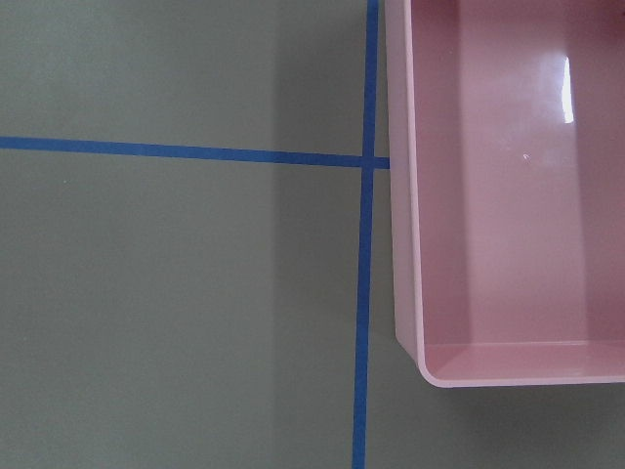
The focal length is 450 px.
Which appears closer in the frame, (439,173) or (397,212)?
(397,212)

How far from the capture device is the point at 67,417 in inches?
13.42

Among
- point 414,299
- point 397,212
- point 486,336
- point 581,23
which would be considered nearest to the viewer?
point 414,299

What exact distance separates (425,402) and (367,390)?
0.151 ft

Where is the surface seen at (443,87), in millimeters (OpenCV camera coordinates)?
(109, -125, 378)

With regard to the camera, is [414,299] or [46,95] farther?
[46,95]

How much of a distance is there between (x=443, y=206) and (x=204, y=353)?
222mm

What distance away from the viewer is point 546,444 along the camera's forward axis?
0.355 meters

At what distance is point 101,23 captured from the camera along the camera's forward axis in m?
0.375

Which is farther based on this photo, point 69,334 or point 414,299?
point 69,334

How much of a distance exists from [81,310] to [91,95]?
0.172 meters

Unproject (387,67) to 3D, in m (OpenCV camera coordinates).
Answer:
(0.061, -0.140, 0.375)

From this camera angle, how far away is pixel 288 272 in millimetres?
360

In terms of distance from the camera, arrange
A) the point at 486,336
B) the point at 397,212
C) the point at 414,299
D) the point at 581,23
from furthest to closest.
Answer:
the point at 581,23, the point at 486,336, the point at 397,212, the point at 414,299

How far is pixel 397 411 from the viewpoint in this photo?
0.353 metres

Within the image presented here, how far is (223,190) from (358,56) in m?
0.159

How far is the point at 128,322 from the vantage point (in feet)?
1.150

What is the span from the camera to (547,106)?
380mm

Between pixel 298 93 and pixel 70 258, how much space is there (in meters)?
0.224

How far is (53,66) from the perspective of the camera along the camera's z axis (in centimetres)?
36.9

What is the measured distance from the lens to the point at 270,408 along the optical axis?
0.348 metres

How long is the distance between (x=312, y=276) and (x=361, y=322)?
0.054m

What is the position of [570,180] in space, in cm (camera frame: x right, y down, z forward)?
(21.3, -4.7, 37.5)
